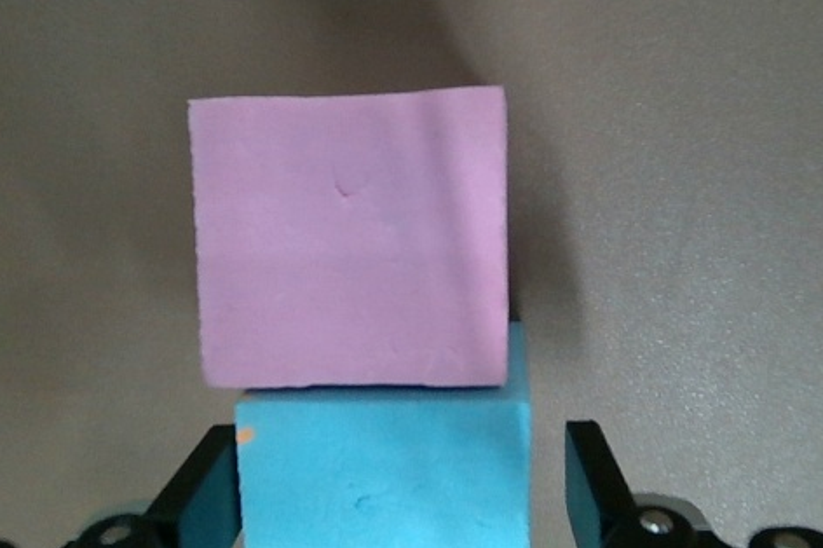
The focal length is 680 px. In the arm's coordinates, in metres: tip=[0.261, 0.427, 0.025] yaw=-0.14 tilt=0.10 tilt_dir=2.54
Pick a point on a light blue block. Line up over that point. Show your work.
Light blue block: pixel (387, 510)
Going straight down, the gripper lands at: (406, 442)
Error right in the picture: about 0.001 m
Error up in the picture: about -0.001 m
Picture right, in the arm's axes = (cos(yaw), sin(yaw)) = (cos(-0.14), sin(-0.14)) = (0.990, -0.140)
Picture up, in the arm's axes = (-sin(yaw), cos(yaw)) = (0.140, 0.990)
Move = error right * picture right + error up * picture up = 0.001 * (0.990, -0.140) + (-0.001) * (0.140, 0.990) = (0.001, -0.001) m
New position = tip + move = (0.261, 0.427) + (0.001, -0.001) = (0.262, 0.426) m
Distance to move = sqrt(0.001^2 + (-0.001)^2) = 0.001 m
Already lined up (within 0.02 m)? 0.001 < 0.02, so yes
